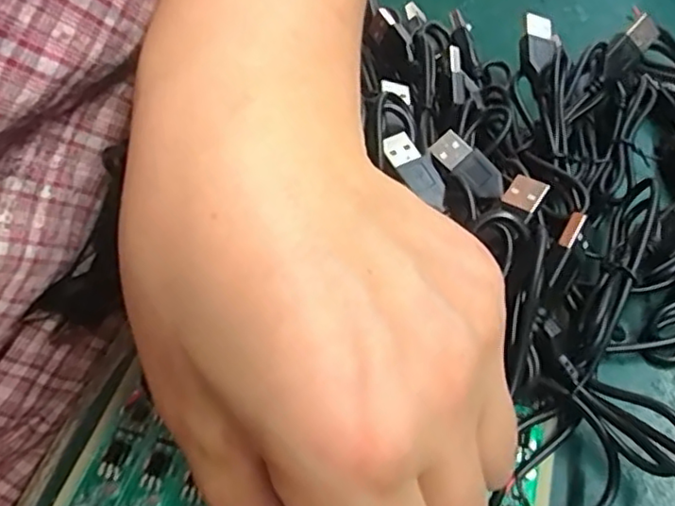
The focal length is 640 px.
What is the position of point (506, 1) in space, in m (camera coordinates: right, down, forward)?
(0.091, -0.136, 0.335)

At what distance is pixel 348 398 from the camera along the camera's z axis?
4.87 inches

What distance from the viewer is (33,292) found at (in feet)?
0.799

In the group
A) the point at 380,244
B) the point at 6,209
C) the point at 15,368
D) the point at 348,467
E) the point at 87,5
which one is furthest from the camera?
the point at 15,368

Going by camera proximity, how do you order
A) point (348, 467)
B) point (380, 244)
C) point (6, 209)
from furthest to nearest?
point (6, 209) > point (380, 244) > point (348, 467)

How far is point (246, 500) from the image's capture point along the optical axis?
15.8 cm

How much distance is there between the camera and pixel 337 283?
0.134 metres

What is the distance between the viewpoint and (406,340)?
134 millimetres

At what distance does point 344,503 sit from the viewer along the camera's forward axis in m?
0.124

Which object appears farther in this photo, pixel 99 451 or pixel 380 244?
pixel 99 451

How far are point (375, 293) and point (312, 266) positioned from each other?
15mm

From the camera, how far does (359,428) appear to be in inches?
4.79

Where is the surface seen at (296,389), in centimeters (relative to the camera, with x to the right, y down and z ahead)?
(-0.8, 2.6, 12.4)

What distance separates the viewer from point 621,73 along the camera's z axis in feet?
0.862

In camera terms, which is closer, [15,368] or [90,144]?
[90,144]

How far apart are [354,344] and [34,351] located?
207mm

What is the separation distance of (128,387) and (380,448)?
12.6cm

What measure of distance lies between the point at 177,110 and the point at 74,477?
126 millimetres

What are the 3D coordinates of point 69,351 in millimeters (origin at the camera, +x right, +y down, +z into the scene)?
(-115, 43, 289)

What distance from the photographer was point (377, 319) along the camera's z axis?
133 mm

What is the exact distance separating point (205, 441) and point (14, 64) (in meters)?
0.122

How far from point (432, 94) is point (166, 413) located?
16.2cm

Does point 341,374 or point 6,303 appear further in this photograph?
point 6,303
